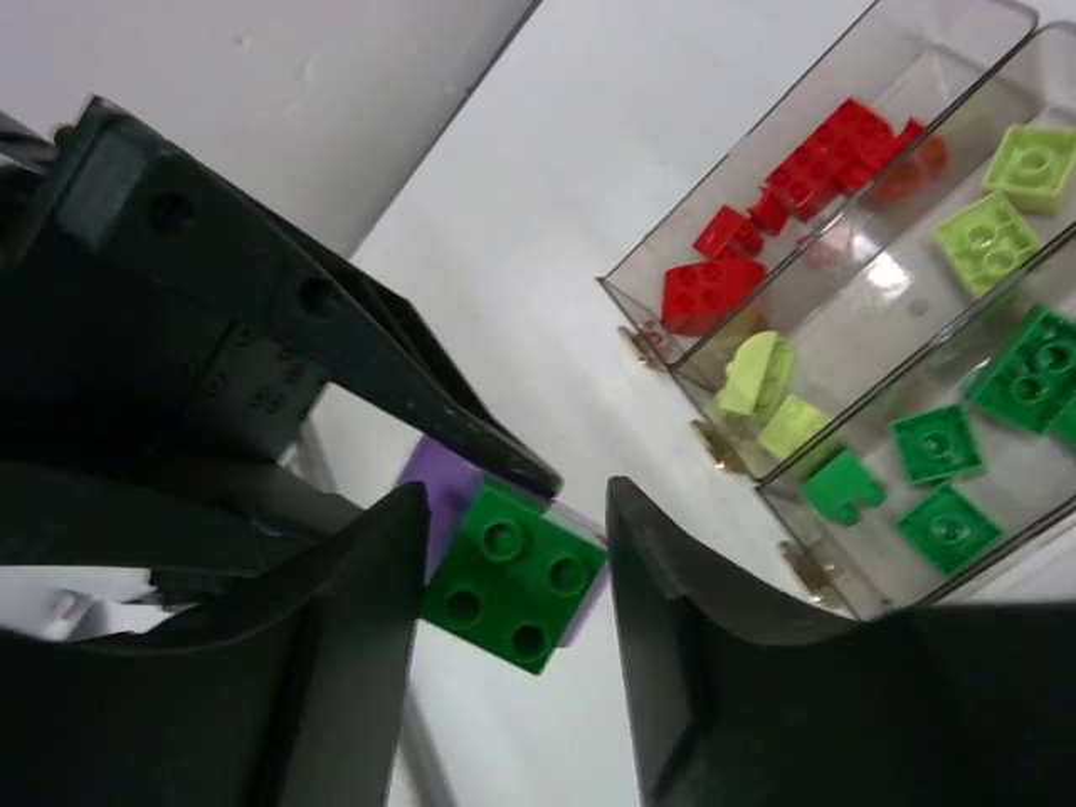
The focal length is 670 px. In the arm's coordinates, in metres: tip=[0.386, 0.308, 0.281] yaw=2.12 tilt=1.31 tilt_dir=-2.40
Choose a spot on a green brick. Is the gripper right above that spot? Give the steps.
Green brick: at (510, 584)
Spot straight below the gripper: (518, 494)
Offset right in the image ≈ -0.001 m
Offset up in the image ≈ -0.019 m
Image right, in the arm's axes = (cos(yaw), sin(yaw)) = (cos(2.12), sin(2.12)) = (-0.522, 0.853)
Image up, in the arm's axes = (-sin(yaw), cos(yaw)) = (-0.853, -0.522)
Move = offset right × image right + offset up × image up = -0.001 × (-0.522, 0.853) + (-0.019) × (-0.853, -0.522) = (0.017, 0.009) m
Goal = tip + move = (0.386, 0.308) + (0.017, 0.009) = (0.403, 0.317) m
Length of the move = √(0.017² + 0.009²) = 0.019 m
Lined up (within 0.02 m)? 0.019 < 0.02, so yes
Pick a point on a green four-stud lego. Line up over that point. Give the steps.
Green four-stud lego: at (1033, 163)
Spot straight below the gripper: (518, 494)
Offset right in the image ≈ 0.135 m
Offset up in the image ≈ 0.181 m
Image right, in the arm's axes = (cos(yaw), sin(yaw)) = (cos(2.12), sin(2.12)) = (-0.522, 0.853)
Image up, in the arm's axes = (-sin(yaw), cos(yaw)) = (-0.853, -0.522)
Move = offset right × image right + offset up × image up = 0.135 × (-0.522, 0.853) + 0.181 × (-0.853, -0.522) = (-0.225, 0.021) m
Goal = tip + move = (0.386, 0.308) + (-0.225, 0.021) = (0.161, 0.329) m
Length of the move = √((-0.225)² + 0.021²) = 0.226 m
Lined up before moving (within 0.02 m)? 0.226 ≥ 0.02, so no
